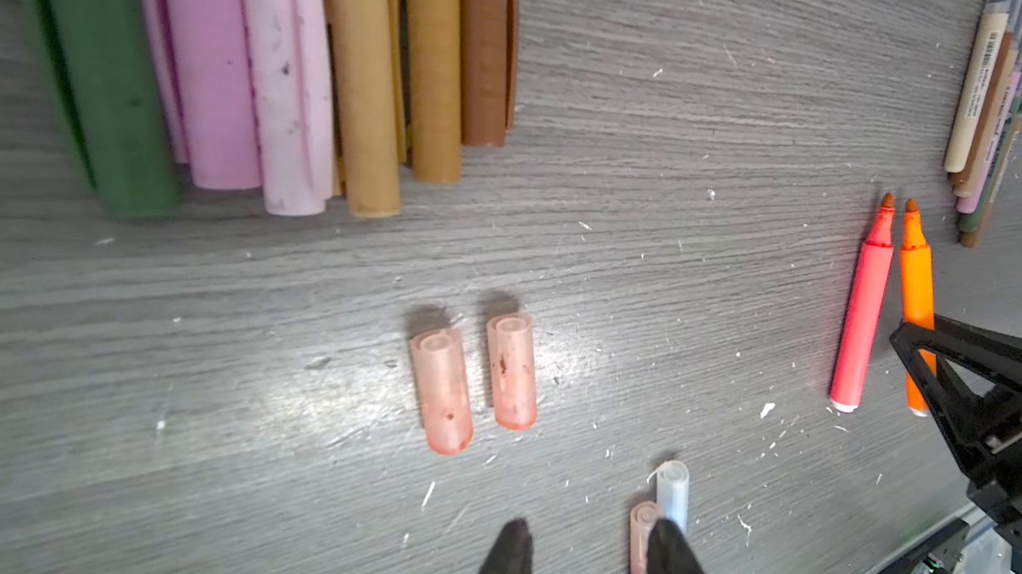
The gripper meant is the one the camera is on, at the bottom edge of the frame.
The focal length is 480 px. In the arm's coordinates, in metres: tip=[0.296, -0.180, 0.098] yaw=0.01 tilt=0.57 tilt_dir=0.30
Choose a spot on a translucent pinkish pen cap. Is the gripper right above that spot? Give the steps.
Translucent pinkish pen cap: pixel (436, 350)
Going straight down, the gripper lands at: (468, 392)
Offset right in the picture ≈ -0.008 m
Offset up in the picture ≈ 0.014 m
Picture right, in the arm's axes = (cos(yaw), sin(yaw)) = (cos(0.01), sin(0.01)) = (1.000, 0.010)
Picture up, in the arm's axes = (-sin(yaw), cos(yaw)) = (-0.010, 1.000)
Move = offset right · picture right + offset up · picture up = -0.008 · (1.000, 0.010) + 0.014 · (-0.010, 1.000) = (-0.008, 0.014) m
Goal = tip + move = (0.296, -0.180) + (-0.008, 0.014) = (0.288, -0.166) m
Distance to move = √((-0.008)² + 0.014²) = 0.016 m
Lined up (within 0.02 m)? 0.016 < 0.02, so yes
